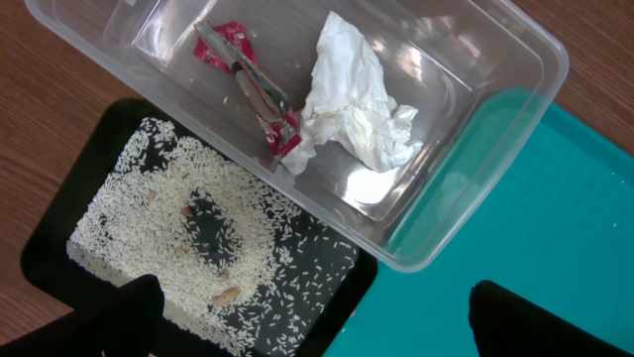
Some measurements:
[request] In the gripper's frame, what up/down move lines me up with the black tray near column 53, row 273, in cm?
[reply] 13.4 down
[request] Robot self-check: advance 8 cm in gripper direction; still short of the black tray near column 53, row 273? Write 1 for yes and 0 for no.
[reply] 1
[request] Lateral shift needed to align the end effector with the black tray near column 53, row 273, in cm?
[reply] 24.3 to the left
